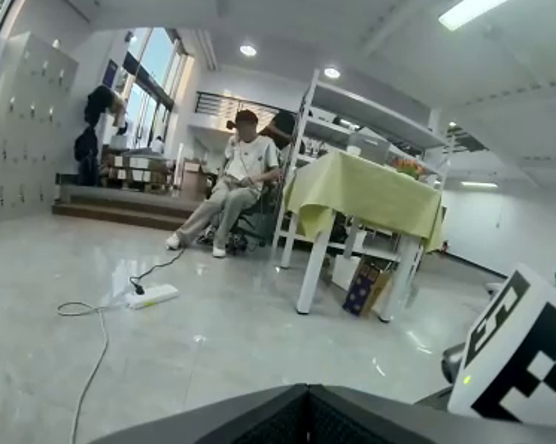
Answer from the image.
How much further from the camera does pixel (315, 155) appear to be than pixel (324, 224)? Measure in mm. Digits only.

1534

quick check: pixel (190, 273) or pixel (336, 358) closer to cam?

pixel (336, 358)

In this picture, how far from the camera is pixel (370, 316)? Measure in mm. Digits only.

1132

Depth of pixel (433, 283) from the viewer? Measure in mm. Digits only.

2417

